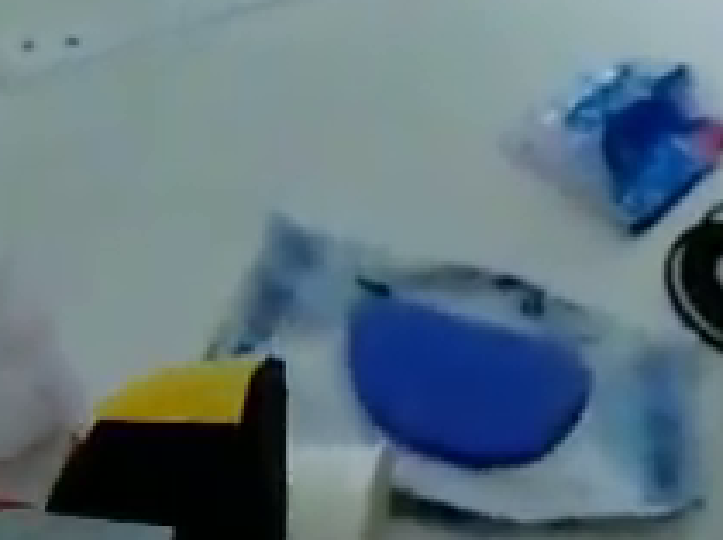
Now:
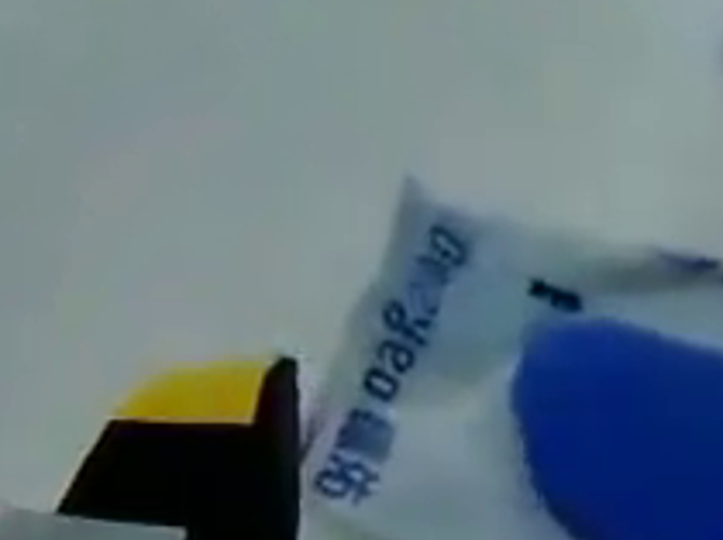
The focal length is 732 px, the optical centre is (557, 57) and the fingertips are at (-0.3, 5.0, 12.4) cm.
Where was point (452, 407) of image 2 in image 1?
[306, 350]
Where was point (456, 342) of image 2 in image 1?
[307, 310]
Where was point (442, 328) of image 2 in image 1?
[299, 301]
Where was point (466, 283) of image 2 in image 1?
[315, 274]
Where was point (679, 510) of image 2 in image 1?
[466, 424]
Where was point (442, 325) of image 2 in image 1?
[299, 298]
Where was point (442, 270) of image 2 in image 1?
[298, 264]
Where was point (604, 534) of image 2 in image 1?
[412, 436]
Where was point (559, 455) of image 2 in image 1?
[379, 386]
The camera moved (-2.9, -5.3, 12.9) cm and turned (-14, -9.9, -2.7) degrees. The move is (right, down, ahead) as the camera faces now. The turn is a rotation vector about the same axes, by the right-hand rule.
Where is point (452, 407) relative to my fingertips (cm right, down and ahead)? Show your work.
Match in image 1: (306, 350)
Lens distortion: noticeable, but triangulation still works here
With the camera's turn undone = (306, 350) rotated by (14, 9.9, 2.7) degrees = (444, 142)
Shift in y = 142 - 407 = -265 px
Pixels from centre = 142 - 57 = 85 px
Depth = (focal length * move down - pixels from centre * move ahead) / shift = (732 * (-5.3) - 85 * 12.9) / (-265) = (-3879.6 - 1096.5) / (-265) = -4976.1 / (-265) = 18.8 cm
Right of the camera ~ -3.0 cm
Down from the camera ~ 9.9 cm
From the fingertips = (right, down, depth) - fingertips = (-3.0, 9.9, 18.8) - (-0.3, 5.0, 12.4) = (-2.7, 4.9, 6.4) cm
Is that point where the fingertips would close? no
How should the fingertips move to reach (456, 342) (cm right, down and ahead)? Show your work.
Match in image 1: (307, 310)
Lens distortion: noticeable, but triangulation still works here
With the camera's turn undone = (307, 310) rotated by (14, 9.9, 2.7) degrees = (444, 107)
Shift in y = 107 - 342 = -235 px
Pixels from centre = 107 - 57 = 50 px
Depth = (focal length * move down - pixels from centre * move ahead) / shift = (732 * (-5.3) - 50 * 12.9) / (-235) = (-3879.6 - 645) / (-235) = -4524.6 / (-235) = 19.3 cm
Right of the camera ~ -2.8 cm
Down from the camera ~ 8.0 cm
From the fingertips = (right, down, depth) - fingertips = (-2.8, 8.0, 19.3) - (-0.3, 5.0, 12.4) = (-2.5, 3.0, 6.9) cm
Is that point where the fingertips would close? no
